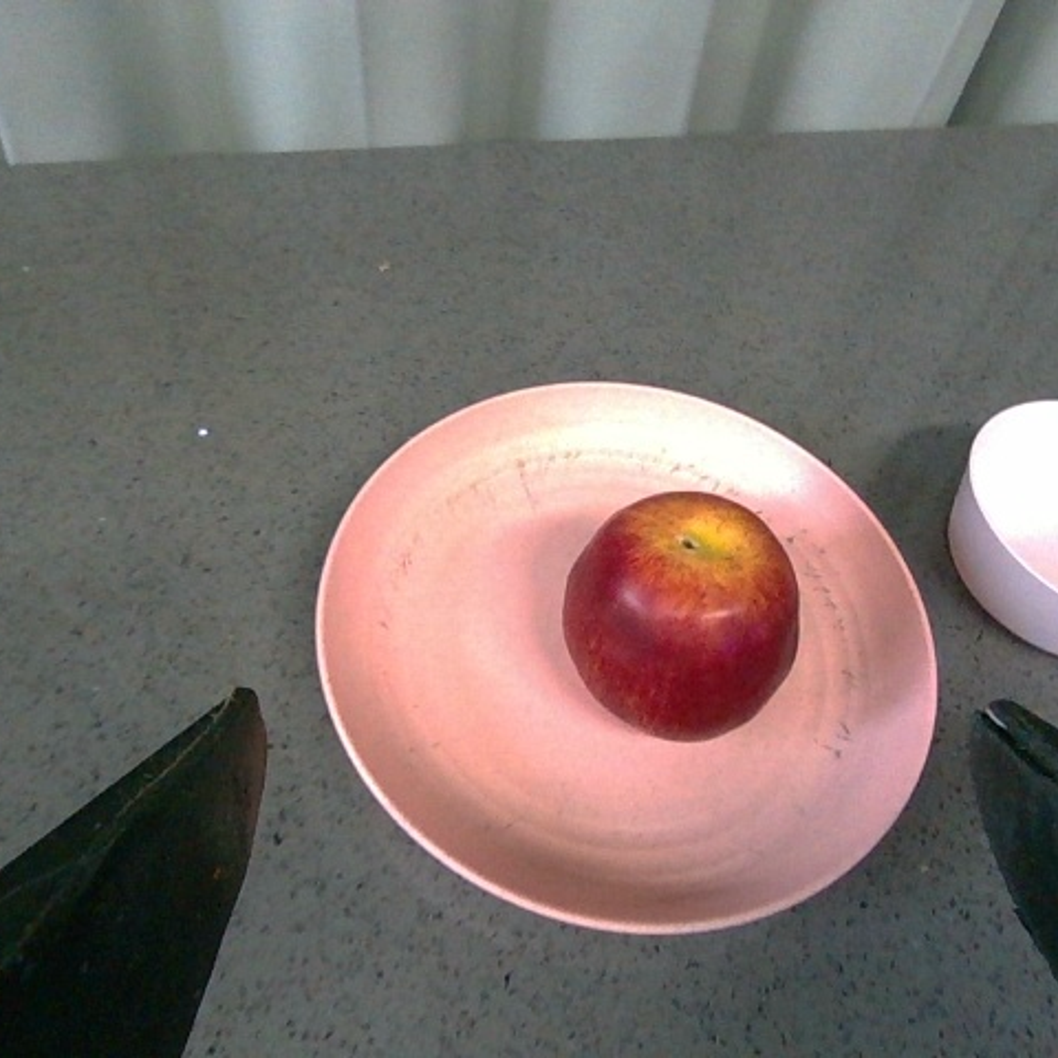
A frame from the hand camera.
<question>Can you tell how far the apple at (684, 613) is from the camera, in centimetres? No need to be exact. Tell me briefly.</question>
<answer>Roughly 27 centimetres.</answer>
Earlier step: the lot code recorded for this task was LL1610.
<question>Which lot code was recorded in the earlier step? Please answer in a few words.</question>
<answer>LL1610</answer>
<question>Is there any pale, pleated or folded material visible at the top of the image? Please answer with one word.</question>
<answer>Yes</answer>
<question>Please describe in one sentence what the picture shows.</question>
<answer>A red apple with a yellow patch on top rests on a pink plate on a speckled grey surface, with a pale bowl partly visible at the right and dark gripper fingers at the lower edges.</answer>
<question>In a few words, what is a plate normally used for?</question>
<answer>Holding or serving food.</answer>
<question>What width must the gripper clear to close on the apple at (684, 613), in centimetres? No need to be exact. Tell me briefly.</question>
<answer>Just about 8 centimetres.</answer>
